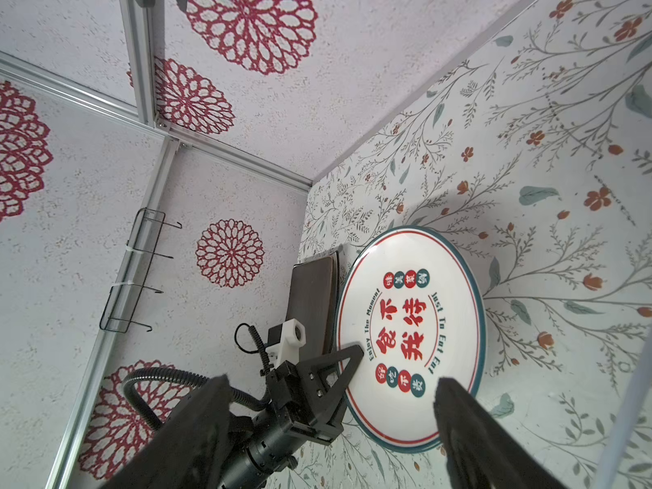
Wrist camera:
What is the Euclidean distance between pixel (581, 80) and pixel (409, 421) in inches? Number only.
12.7
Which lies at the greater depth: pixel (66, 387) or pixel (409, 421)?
pixel (66, 387)
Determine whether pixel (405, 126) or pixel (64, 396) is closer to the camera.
pixel (405, 126)
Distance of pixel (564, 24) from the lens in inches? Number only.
10.0
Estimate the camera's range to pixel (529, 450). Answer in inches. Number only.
8.2
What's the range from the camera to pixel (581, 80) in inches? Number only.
9.1
